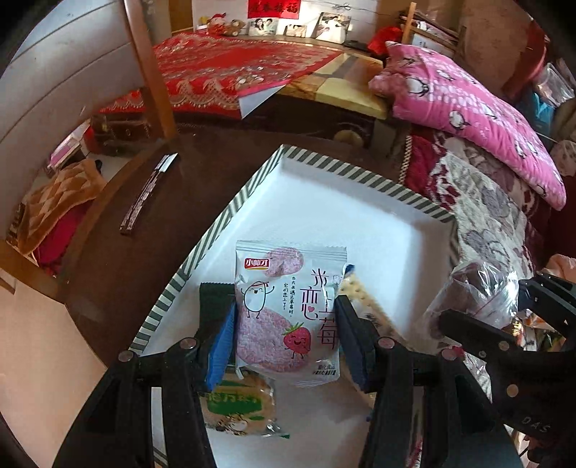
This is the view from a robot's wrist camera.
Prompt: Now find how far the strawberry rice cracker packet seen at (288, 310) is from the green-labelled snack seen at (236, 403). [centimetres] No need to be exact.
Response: About 8 cm apart.

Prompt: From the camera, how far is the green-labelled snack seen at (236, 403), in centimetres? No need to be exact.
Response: The camera is 11 cm from the green-labelled snack seen at (236, 403).

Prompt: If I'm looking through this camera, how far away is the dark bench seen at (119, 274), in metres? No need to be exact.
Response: Maybe 0.19 m.

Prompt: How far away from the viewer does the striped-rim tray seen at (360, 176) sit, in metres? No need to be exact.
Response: Depth: 0.23 m.

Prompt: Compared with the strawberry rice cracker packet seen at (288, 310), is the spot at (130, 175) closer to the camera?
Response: No

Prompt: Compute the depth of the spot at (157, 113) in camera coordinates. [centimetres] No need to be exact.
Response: About 26 cm.

